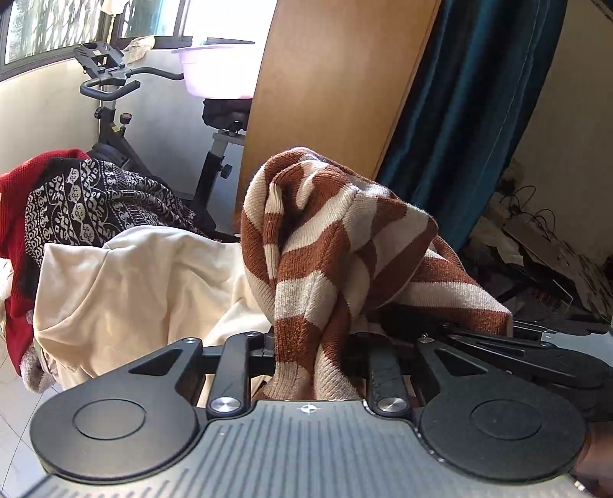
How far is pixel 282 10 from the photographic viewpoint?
0.425 m

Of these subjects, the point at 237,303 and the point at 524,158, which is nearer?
the point at 237,303

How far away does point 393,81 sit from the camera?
1.584 ft

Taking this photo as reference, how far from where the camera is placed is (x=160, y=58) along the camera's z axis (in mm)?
1029

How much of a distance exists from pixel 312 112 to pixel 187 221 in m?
0.368

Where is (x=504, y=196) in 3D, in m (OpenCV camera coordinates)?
(0.851, -0.243, 1.012)

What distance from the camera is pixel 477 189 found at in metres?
0.353

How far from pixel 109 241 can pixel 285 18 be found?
1.752ft

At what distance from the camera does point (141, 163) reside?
3.452 ft

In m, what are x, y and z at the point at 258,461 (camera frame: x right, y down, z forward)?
(-0.009, 0.039, 0.042)

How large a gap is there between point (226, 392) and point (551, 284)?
1.091 meters

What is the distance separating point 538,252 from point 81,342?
127.8cm

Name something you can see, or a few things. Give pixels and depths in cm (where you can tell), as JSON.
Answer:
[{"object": "windows", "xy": [57, 30]}, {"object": "pale basin", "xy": [215, 69], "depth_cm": 69.2}]

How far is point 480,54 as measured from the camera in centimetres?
31.5

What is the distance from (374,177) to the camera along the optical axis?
62.3 centimetres

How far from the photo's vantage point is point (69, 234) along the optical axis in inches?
12.86

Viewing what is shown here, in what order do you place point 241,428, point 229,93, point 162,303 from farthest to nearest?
point 229,93
point 162,303
point 241,428
